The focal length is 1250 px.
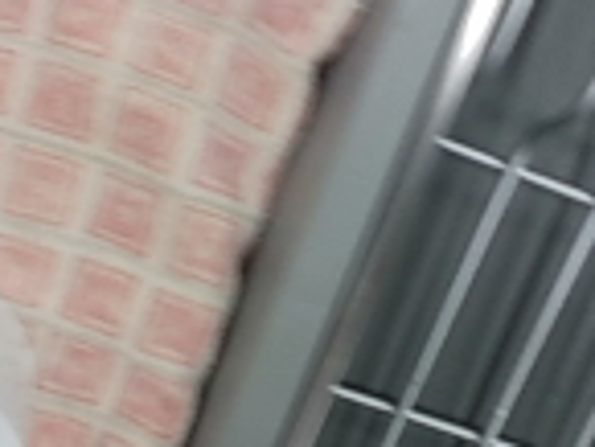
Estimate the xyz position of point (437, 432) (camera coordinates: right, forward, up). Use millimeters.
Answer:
(46, 415, -70)

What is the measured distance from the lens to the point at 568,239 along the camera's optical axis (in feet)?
1.34

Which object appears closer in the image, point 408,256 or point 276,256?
point 276,256

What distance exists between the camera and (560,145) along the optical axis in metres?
0.40

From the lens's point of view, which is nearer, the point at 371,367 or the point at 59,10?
the point at 59,10

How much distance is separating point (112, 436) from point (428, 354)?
0.392ft

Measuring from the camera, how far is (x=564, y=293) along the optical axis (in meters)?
0.41

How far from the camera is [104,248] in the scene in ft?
1.04

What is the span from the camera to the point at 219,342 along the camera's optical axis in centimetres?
32.7

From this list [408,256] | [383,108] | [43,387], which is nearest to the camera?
[383,108]

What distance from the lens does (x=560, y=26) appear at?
0.39 meters

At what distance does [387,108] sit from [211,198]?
0.05 m

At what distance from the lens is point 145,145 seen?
31.3 centimetres

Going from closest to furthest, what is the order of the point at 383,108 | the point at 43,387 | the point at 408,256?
the point at 383,108
the point at 43,387
the point at 408,256

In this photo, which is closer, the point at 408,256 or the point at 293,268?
the point at 293,268

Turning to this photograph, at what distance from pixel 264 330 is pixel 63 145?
68 millimetres

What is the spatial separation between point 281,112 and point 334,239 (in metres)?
0.04

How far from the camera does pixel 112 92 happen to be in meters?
0.31

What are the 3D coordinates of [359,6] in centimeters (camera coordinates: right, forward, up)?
(1.5, 30.6, 5.2)

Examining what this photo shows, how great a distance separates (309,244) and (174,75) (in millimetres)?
55

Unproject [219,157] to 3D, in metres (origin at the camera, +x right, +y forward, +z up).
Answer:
(-0.020, 0.317, 0.017)

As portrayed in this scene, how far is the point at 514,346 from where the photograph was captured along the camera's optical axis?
414 mm

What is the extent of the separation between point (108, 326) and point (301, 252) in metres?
0.06
